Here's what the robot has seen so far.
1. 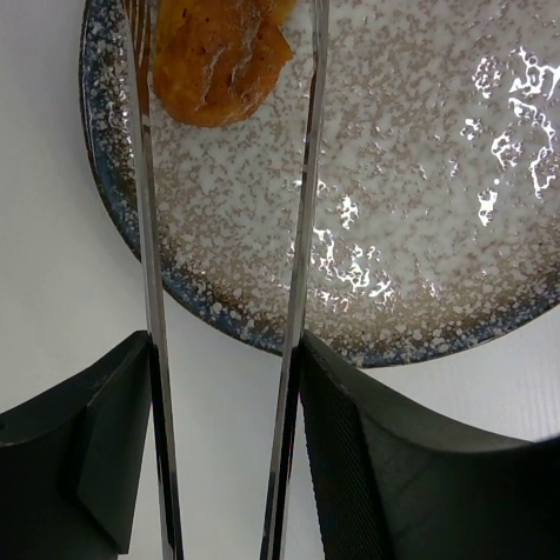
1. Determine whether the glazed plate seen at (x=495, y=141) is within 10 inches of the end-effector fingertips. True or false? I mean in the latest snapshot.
true
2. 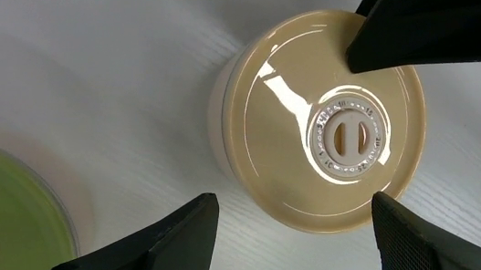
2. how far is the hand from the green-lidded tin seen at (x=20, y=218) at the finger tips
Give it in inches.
4.2
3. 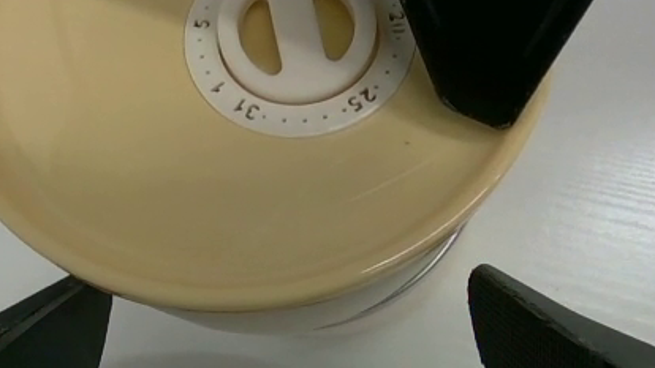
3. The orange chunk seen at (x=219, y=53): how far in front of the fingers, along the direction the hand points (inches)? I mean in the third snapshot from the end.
4.4
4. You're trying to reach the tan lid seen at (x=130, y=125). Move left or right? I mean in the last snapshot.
left
